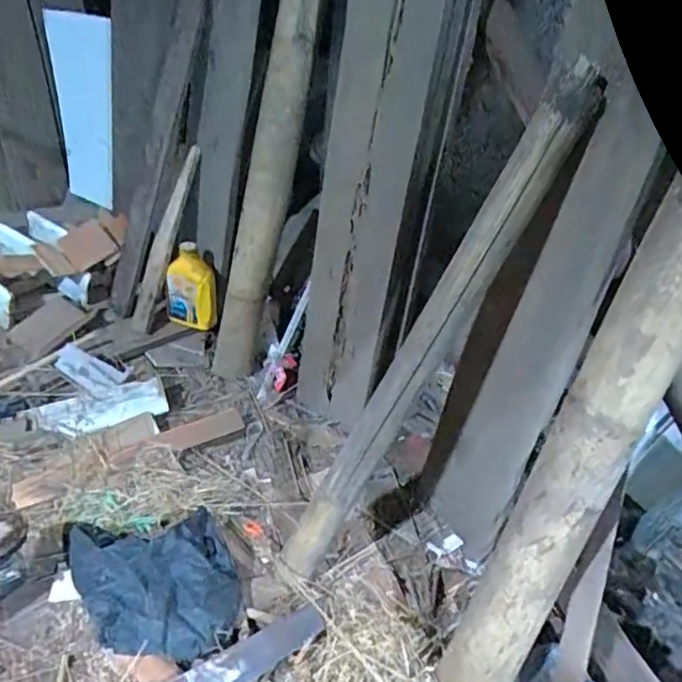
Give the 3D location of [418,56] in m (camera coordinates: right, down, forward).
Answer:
(0.110, -0.403, 0.844)

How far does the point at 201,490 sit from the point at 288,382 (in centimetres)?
34.7

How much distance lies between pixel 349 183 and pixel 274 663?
70.0 centimetres

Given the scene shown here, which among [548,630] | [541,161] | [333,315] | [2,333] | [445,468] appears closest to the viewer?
[541,161]

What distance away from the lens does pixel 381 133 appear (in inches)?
35.94

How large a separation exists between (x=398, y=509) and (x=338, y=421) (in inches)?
8.25

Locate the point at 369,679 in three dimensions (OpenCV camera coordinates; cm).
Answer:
(3.7, 43.0, 75.6)

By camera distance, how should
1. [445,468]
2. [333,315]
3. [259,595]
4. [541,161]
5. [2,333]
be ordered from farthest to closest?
1. [2,333]
2. [333,315]
3. [445,468]
4. [259,595]
5. [541,161]

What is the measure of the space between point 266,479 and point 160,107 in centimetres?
76.9

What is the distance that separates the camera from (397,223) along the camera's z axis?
993 millimetres

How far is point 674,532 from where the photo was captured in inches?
28.80

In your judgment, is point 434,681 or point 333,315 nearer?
point 434,681

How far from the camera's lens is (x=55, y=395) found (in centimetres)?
115.4

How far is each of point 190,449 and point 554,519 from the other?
0.69 metres

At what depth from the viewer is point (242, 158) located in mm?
1137

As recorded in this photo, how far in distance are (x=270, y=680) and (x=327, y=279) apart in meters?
0.68

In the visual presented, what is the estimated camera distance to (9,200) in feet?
6.57

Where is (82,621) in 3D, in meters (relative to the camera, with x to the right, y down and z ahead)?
(-0.355, 0.385, 0.818)

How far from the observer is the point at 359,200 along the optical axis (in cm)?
97.1

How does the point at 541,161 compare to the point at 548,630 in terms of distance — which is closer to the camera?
the point at 541,161

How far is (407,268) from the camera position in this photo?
1.04 m

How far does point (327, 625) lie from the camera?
0.80 meters
